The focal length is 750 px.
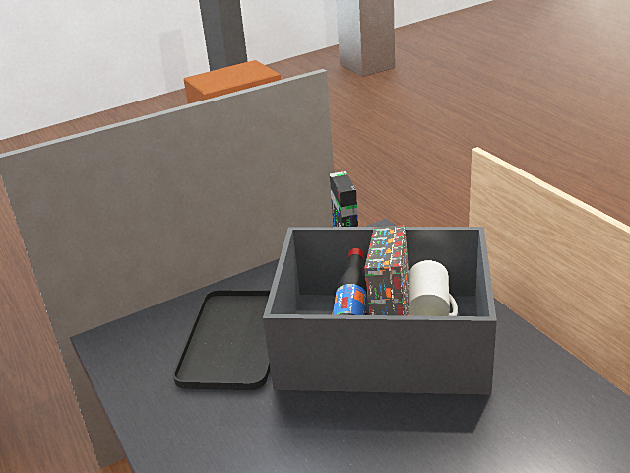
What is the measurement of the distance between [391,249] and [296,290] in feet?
0.95

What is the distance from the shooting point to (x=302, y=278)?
5.266ft

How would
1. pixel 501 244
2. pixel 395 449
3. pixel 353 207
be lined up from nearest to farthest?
1. pixel 395 449
2. pixel 353 207
3. pixel 501 244

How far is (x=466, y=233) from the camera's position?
1496 millimetres

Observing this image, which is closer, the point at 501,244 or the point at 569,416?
the point at 569,416

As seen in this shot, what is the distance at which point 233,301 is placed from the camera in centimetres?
162.9

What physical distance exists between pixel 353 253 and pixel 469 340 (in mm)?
328

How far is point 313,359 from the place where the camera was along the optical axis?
52.71 inches

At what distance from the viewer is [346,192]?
164.4 centimetres

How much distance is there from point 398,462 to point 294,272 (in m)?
0.49

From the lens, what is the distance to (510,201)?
1.87m

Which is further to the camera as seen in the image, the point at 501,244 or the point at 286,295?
the point at 501,244

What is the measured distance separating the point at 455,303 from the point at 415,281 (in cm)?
11.0

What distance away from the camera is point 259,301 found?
5.321 feet

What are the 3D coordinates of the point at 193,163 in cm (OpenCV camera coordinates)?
(-29.9, -18.1, 185.2)

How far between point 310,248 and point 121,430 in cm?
51.2

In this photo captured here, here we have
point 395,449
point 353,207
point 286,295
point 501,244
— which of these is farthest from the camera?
point 501,244

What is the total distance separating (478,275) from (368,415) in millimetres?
377

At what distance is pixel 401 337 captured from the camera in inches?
50.72

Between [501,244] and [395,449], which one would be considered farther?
[501,244]

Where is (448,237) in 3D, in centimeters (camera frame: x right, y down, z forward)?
(27.1, 0.3, 150.7)

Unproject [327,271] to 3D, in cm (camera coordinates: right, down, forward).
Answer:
(2.6, 7.4, 158.8)

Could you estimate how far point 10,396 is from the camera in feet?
7.92
